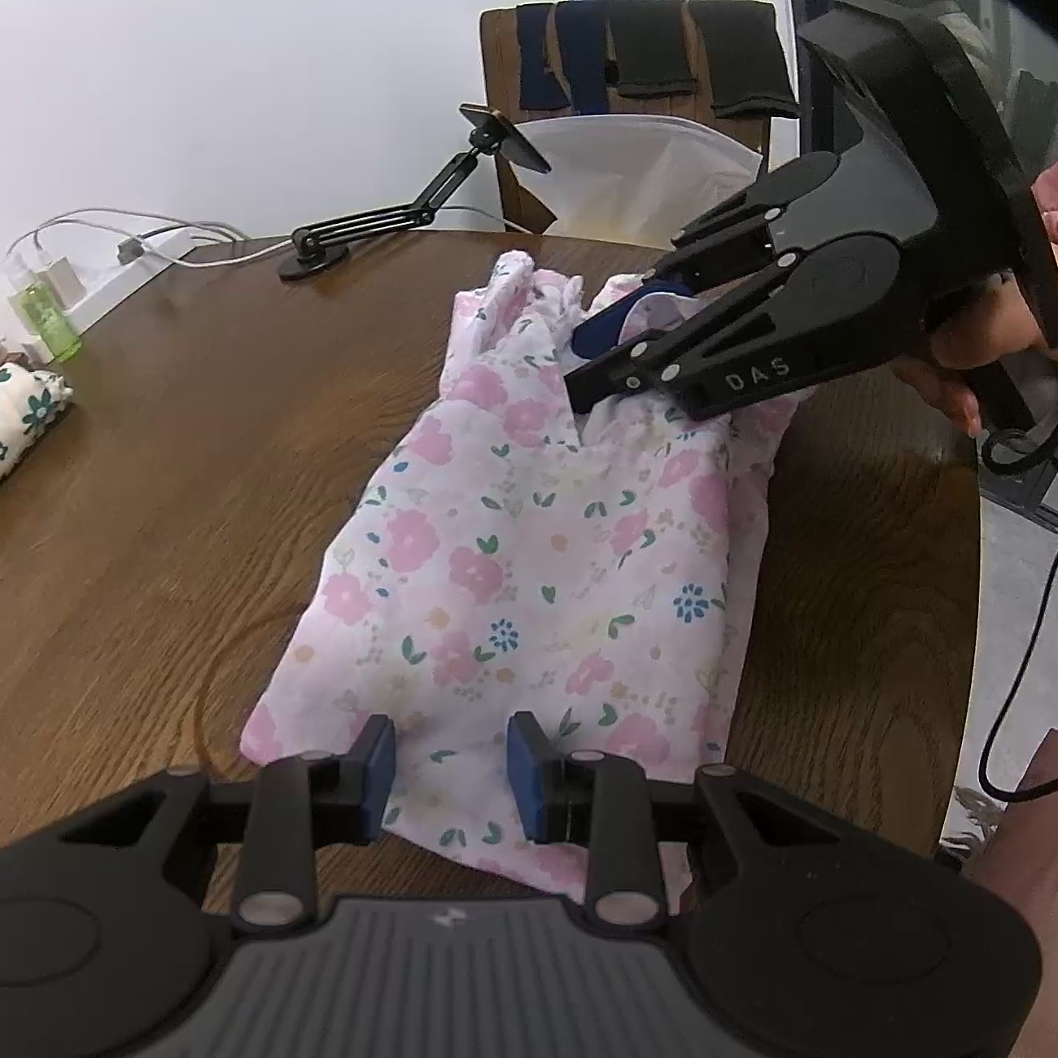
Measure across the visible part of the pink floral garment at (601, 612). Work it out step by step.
Actual size ~ 12.7 cm
Endpoints: (365, 494), (738, 681)
Size in the image = sqrt((738 - 365)**2 + (681 - 494)**2) = 417 px
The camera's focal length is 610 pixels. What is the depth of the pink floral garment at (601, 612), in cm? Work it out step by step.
Distance from the camera = focal length * actual size / size in the image = 610 * 12.7 / 417 = 18.6 cm
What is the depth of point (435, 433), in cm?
19.6
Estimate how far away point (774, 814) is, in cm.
7.8
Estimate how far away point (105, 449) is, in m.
0.34
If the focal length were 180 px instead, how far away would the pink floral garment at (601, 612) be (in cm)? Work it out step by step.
Distance from the camera = focal length * actual size / size in the image = 180 * 12.7 / 417 = 5.5 cm
